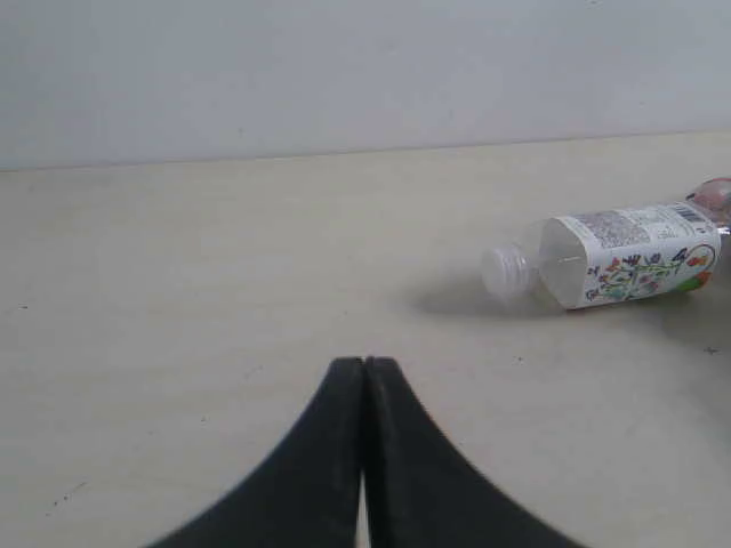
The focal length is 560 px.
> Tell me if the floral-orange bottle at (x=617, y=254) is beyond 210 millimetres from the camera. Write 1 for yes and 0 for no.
1
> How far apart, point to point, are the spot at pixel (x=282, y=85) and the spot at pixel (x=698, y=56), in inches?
approx. 19.4 inches
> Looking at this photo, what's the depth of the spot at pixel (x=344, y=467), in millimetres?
approx. 76 millimetres
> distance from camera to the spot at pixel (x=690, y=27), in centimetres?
approx. 65.8 centimetres
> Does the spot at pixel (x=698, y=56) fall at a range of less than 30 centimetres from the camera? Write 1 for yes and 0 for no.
0
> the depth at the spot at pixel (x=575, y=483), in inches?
approx. 11.5 inches
